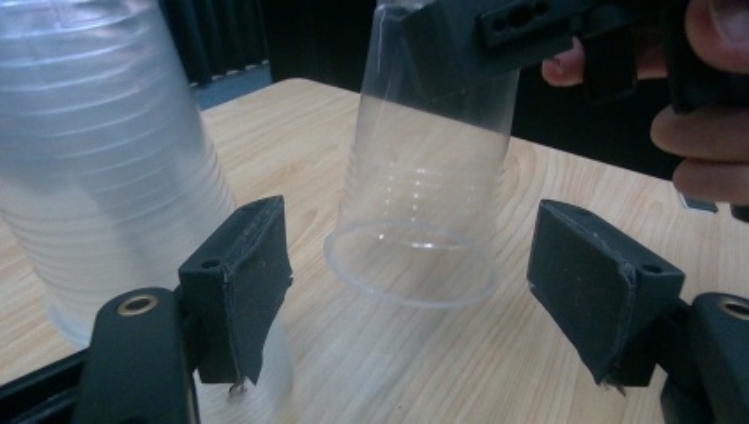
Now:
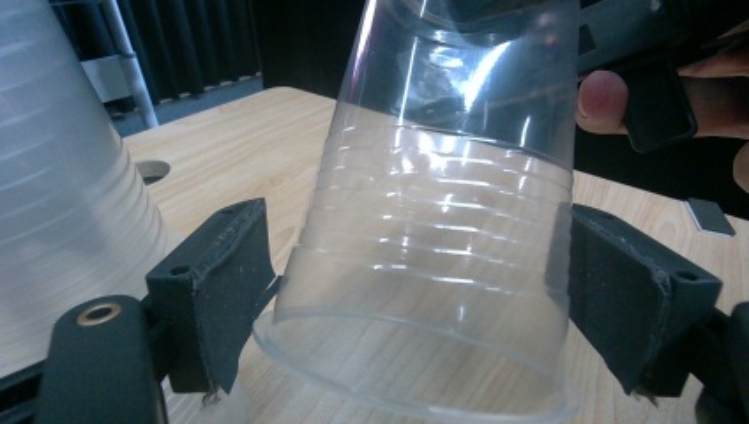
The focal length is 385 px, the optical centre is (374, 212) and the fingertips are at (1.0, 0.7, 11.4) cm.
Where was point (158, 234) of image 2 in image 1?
[231, 202]
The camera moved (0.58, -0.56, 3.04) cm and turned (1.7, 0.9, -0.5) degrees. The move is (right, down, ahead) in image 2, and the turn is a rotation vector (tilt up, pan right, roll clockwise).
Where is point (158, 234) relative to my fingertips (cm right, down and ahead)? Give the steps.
Match in image 1: (231, 202)
Lens distortion: small
With the camera's turn undone = (231, 202) rotated by (-1.7, -0.9, 0.5) degrees = (224, 212)
Shift in x = 224 - 158 = 66 px
Pixels from centre = 224 - 374 = -150 px
Depth = (focal length * move right - pixels from centre * move ahead) / shift = (385 * 0.58 - (-150) * 3.04) / 66 = (223.3 - (-456)) / 66 = 679.3 / 66 = 10.3 cm
Right of the camera = (x - centre x) * depth / focal length = (158 - 374) * 10.3 / 385 = -5.8 cm
Down from the camera = (y - centre y) * depth / focal length = (234 - 212) * 10.3 / 385 = 0.6 cm
From the fingertips = (right, down, depth) - fingertips = (-5.8, 0.6, 10.3) - (1.0, 0.7, 11.4) = (-6.8, -0.1, -1.1) cm
Would the fingertips close on that exact spot? no
